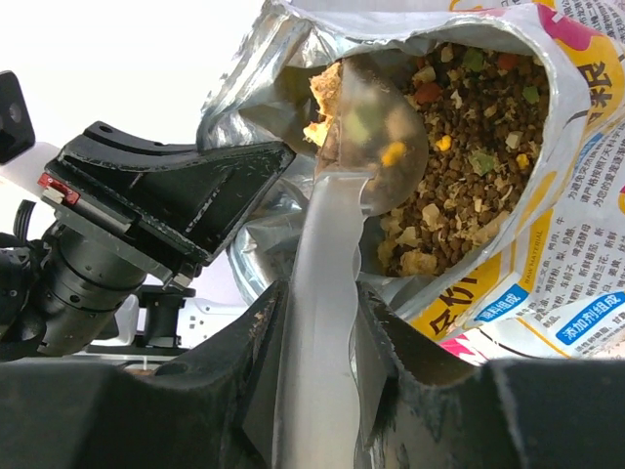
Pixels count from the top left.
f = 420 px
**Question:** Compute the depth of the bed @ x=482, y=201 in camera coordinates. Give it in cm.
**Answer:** bed not visible

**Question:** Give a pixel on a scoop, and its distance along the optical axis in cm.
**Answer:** x=327, y=244, 13.7 cm

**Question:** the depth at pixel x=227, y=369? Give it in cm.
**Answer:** 7.3

